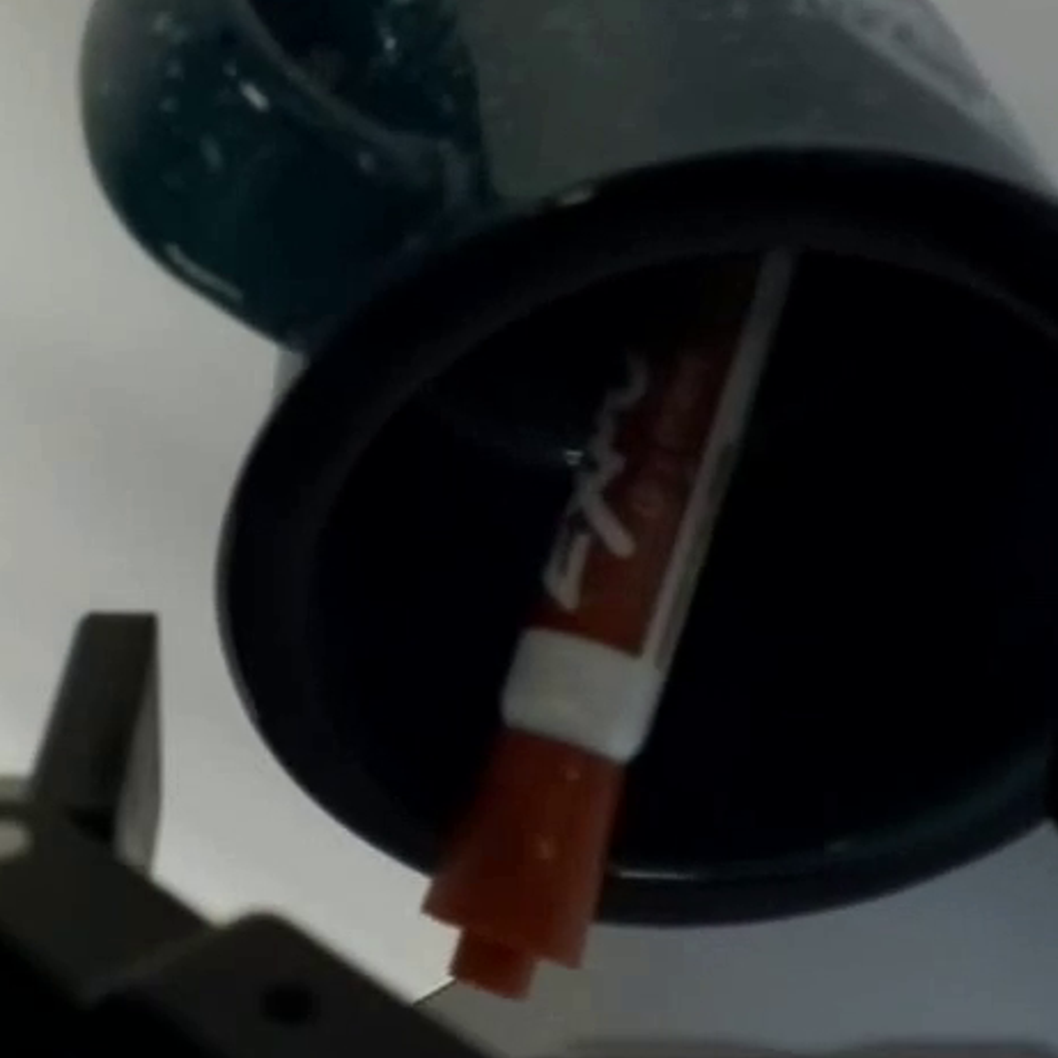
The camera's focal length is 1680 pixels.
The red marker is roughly 1.6 centimeters across.
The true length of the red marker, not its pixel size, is 8.0 centimeters.
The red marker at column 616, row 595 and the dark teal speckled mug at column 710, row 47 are 6.2 centimeters apart.
